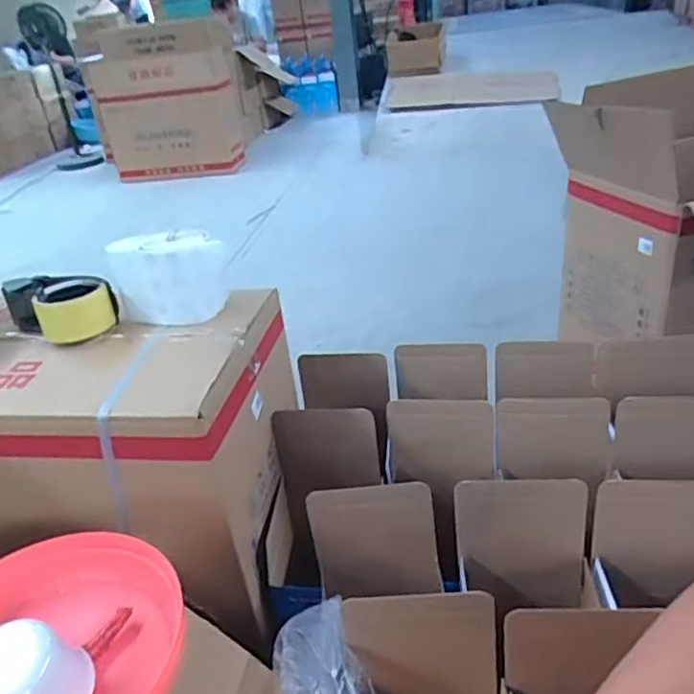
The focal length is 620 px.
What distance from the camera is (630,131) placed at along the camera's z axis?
1052 millimetres

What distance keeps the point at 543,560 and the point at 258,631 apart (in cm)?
34.4

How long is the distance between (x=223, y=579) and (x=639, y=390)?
639mm

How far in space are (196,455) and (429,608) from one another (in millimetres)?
270

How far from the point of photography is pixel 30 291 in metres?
0.79

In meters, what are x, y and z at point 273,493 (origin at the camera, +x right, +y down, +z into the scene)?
(-0.096, 0.192, 0.812)

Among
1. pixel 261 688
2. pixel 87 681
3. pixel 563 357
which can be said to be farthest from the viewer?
pixel 563 357

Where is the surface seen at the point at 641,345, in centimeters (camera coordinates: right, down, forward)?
(41.9, -0.2, 88.2)

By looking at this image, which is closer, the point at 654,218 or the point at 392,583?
the point at 392,583

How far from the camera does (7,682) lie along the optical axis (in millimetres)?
455

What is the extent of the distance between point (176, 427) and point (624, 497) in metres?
0.46

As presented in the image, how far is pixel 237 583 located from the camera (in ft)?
2.40

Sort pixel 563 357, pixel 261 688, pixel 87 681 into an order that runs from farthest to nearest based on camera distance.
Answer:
pixel 563 357, pixel 261 688, pixel 87 681

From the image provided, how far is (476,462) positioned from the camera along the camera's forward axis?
823 mm

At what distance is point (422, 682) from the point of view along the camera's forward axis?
59.3 cm

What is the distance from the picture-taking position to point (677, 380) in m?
0.90

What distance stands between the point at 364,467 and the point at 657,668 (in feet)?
1.67

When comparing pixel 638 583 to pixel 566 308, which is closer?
pixel 638 583

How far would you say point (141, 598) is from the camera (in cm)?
57.7

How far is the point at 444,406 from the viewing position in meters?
0.79

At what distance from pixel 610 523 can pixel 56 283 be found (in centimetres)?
71.5

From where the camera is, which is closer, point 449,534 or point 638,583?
point 638,583

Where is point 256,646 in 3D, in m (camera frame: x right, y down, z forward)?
(-0.108, 0.357, 0.738)
